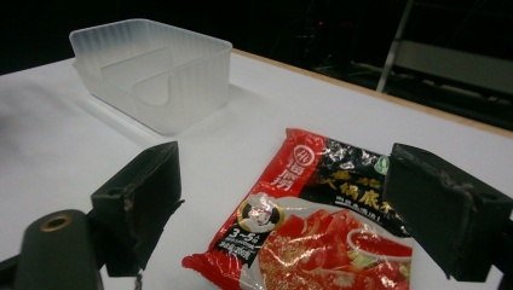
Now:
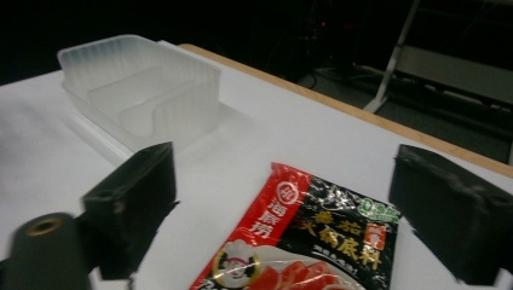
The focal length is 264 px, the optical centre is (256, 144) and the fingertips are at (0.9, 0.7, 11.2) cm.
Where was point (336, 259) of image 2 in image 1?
[359, 208]
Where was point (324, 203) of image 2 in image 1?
[341, 163]
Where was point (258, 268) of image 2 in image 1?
[282, 216]
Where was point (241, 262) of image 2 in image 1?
[265, 212]
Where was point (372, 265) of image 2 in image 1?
[394, 213]
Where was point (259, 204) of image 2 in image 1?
[278, 163]
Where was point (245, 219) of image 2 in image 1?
[265, 175]
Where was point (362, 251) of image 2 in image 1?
[383, 201]
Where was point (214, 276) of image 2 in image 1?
[240, 223]
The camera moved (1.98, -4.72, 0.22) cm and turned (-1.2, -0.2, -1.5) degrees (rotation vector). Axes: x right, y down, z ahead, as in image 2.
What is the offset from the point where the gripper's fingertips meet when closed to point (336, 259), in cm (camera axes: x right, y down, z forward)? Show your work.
Same point in image 1: (359, 208)
Lens distortion: small
With the camera's turn undone = (359, 208) rotated by (1.2, 0.2, 1.5) degrees = (358, 205)
Parallax in y = 205 - 259 = -54 px
Pixels from centre = 205 - 144 = 61 px
Depth = (focal length · move down - pixels from centre · move ahead) / parallax = (264 · (-4.72) - 61 · 0.22) / (-54) = (-1246.08 - 13.42) / (-54) = -1259.5 / (-54) = 23.3 cm
Right of the camera = (x - centre x) · depth / focal length = (336 - 256) · 23.3 / 264 = 7.1 cm
Down from the camera = (y - centre y) · depth / focal length = (259 - 144) · 23.3 / 264 = 10.1 cm
From the fingertips = (right, down, depth) - fingertips = (7.1, 10.1, 23.3) - (0.9, 0.7, 11.2) = (6.2, 9.4, 12.1) cm
Between the fingers? no
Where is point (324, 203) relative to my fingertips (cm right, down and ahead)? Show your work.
Same point in image 1: (341, 163)
Lens distortion: small
With the camera's turn undone = (341, 163) rotated by (1.2, 0.2, 1.5) degrees = (341, 160)
Parallax in y = 160 - 203 = -43 px
Pixels from centre = 160 - 144 = 16 px
Depth = (focal length · move down - pixels from centre · move ahead) / parallax = (264 · (-4.72) - 16 · 0.22) / (-43) = (-1246.08 - 3.52) / (-43) = -1249.6 / (-43) = 29.1 cm
Right of the camera = (x - centre x) · depth / focal length = (324 - 256) · 29.1 / 264 = 7.5 cm
Down from the camera = (y - centre y) · depth / focal length = (203 - 144) · 29.1 / 264 = 6.5 cm
From the fingertips = (right, down, depth) - fingertips = (7.5, 6.5, 29.1) - (0.9, 0.7, 11.2) = (6.6, 5.8, 17.9) cm
Between the fingers? no
